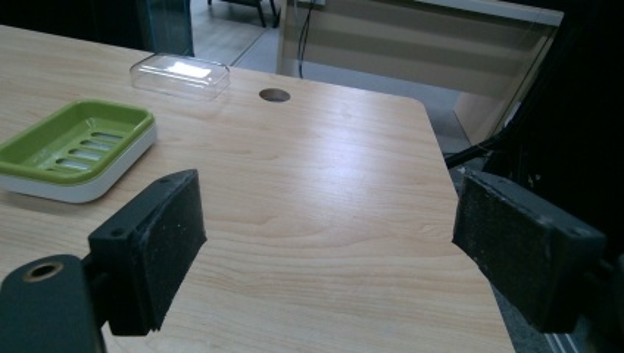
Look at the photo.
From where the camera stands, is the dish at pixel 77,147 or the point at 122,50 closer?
The dish at pixel 77,147

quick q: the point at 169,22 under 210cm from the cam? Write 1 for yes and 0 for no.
1

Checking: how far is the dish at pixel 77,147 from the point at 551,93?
140.9cm

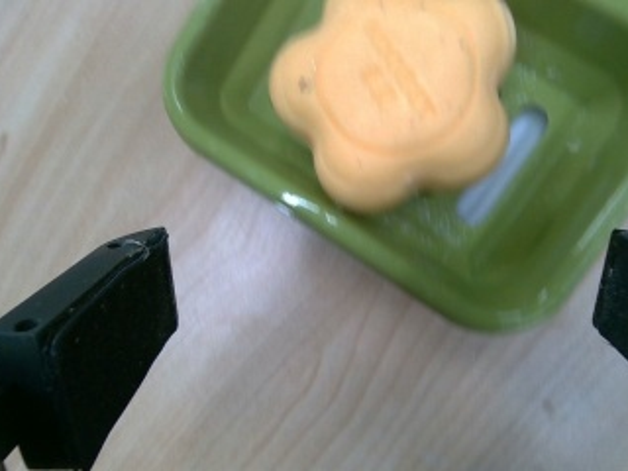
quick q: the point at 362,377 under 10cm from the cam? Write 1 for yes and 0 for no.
0

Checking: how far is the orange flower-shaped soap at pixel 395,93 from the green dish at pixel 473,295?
5.7cm

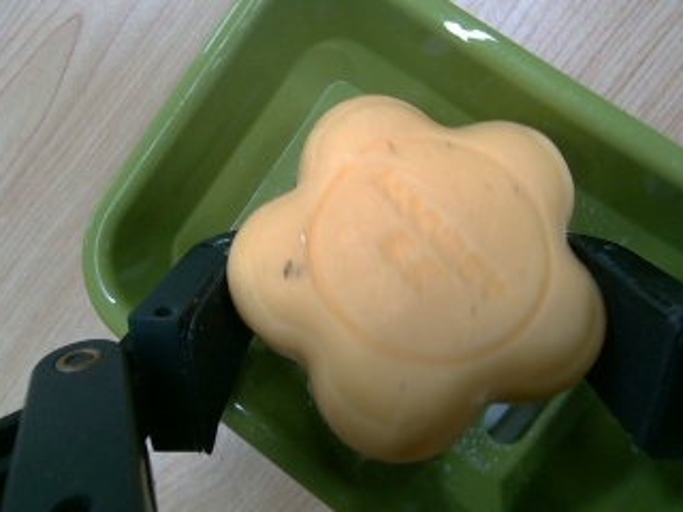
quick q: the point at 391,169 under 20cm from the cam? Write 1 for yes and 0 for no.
1

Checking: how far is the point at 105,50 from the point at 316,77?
7.2cm

